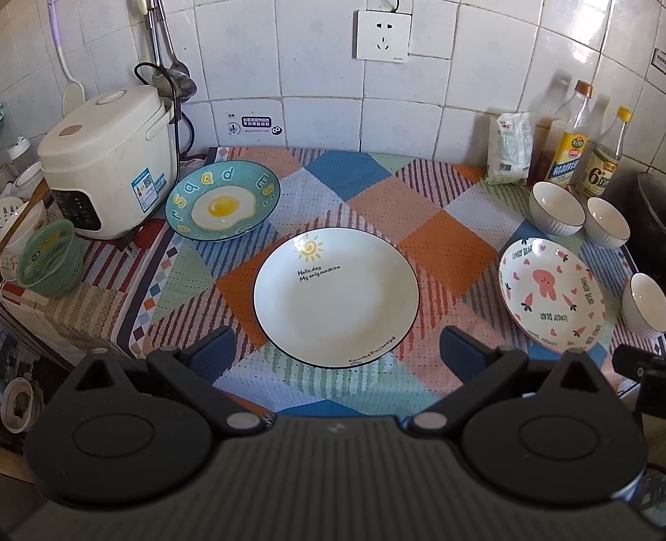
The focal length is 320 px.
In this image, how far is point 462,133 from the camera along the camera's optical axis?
1.763 ft

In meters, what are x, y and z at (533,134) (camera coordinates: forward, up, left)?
(0.486, 0.260, -0.391)

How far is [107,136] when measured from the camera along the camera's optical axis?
338 mm

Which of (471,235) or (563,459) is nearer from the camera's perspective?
(563,459)

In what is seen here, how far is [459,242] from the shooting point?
1.522ft

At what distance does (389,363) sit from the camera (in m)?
0.352

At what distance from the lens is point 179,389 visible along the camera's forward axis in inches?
2.76

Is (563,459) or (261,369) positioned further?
(261,369)

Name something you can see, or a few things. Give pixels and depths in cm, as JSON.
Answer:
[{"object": "white rice cooker", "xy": [109, 162], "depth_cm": 35.6}, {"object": "patchwork tablecloth", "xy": [374, 196], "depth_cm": 52.6}, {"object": "fried-egg plate", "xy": [223, 200], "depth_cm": 51.1}, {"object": "sun plate", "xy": [335, 296], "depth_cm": 40.3}]

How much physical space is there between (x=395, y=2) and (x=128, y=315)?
62.1 centimetres

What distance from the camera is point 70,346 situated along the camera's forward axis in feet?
1.410

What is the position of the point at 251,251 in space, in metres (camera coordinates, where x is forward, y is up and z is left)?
(0.456, 0.028, 0.119)

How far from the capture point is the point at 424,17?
0.369m

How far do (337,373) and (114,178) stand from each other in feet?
1.363

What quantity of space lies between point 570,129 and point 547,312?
338 millimetres

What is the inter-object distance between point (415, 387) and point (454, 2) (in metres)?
0.561

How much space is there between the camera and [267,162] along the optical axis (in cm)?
57.8

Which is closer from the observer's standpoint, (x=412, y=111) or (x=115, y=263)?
(x=115, y=263)
